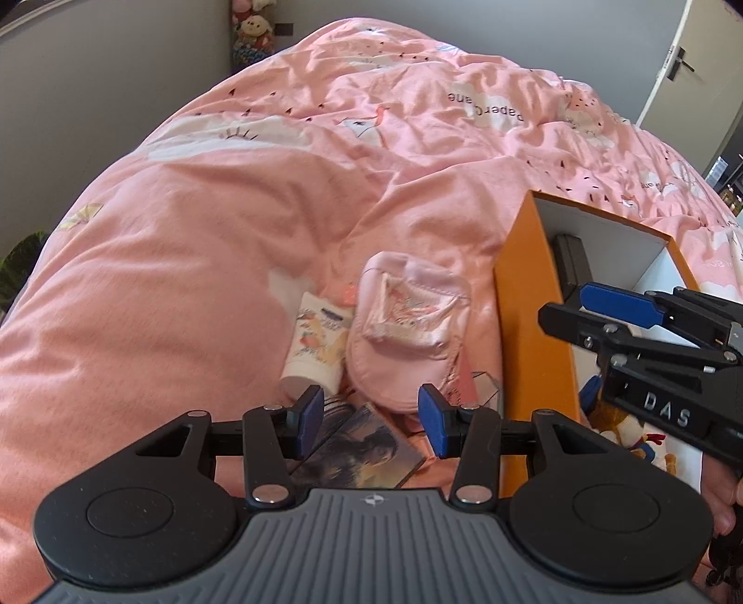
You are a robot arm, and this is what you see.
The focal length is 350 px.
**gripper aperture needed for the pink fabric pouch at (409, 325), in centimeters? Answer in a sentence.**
The real width of the pink fabric pouch at (409, 325) is roughly 8 centimeters.

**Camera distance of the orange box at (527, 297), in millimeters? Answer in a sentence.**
Looking through the camera, the orange box at (527, 297) is about 271 millimeters away.

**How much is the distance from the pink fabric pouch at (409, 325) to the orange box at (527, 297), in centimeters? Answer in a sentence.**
The straight-line distance between the pink fabric pouch at (409, 325) and the orange box at (527, 297) is 11 centimeters.

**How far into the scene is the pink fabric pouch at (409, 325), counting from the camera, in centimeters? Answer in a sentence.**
The distance between the lens and the pink fabric pouch at (409, 325) is 25 centimeters.

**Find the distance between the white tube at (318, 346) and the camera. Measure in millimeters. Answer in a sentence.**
Looking through the camera, the white tube at (318, 346) is about 252 millimeters away.

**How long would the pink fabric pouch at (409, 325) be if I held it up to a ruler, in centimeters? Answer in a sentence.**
The span of the pink fabric pouch at (409, 325) along its longest direction is 12 centimeters.

